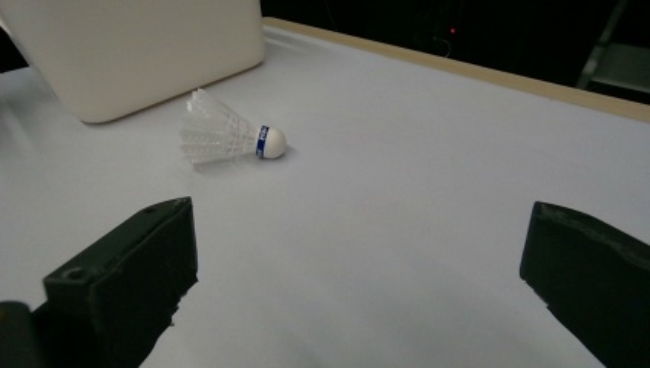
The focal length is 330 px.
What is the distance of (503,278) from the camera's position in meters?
0.184

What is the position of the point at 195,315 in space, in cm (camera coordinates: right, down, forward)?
(-7.1, 7.2, 18.2)

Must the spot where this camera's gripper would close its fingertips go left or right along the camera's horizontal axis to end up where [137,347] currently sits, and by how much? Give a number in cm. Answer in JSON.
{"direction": "left", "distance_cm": 4.6}

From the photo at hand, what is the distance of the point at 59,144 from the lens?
33.3cm

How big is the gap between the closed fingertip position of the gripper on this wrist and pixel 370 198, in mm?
130

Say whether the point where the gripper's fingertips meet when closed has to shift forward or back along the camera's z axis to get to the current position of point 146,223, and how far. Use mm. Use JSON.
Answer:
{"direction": "back", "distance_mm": 37}

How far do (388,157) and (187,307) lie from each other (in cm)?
18.2

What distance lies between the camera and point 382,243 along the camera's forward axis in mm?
209

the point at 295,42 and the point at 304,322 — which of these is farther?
the point at 295,42

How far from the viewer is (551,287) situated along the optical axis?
0.249 feet

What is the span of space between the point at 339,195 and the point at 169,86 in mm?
251

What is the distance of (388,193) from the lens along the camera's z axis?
0.795 ft

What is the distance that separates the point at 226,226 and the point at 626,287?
0.211 meters

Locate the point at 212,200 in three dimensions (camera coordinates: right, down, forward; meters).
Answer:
(-0.085, 0.012, 0.252)

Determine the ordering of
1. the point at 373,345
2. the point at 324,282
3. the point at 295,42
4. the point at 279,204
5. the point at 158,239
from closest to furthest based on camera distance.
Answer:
1. the point at 158,239
2. the point at 373,345
3. the point at 324,282
4. the point at 279,204
5. the point at 295,42

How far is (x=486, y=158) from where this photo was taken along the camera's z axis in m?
0.264

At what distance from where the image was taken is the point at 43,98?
0.422 m

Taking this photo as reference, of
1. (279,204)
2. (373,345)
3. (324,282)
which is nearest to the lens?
(373,345)

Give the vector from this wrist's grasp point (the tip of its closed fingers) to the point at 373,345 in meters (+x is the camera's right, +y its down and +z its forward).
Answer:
(0.015, 0.073, 0.050)

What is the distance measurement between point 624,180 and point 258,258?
25.9 cm

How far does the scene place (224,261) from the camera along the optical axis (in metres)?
0.208

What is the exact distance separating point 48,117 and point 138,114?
11.3 cm

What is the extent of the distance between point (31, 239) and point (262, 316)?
0.187 meters

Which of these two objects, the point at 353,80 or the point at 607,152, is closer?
the point at 607,152

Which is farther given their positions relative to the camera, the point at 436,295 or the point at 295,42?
the point at 295,42

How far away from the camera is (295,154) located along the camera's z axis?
0.290 meters

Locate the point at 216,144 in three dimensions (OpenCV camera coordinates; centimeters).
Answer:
(-8.6, -3.1, 26.6)
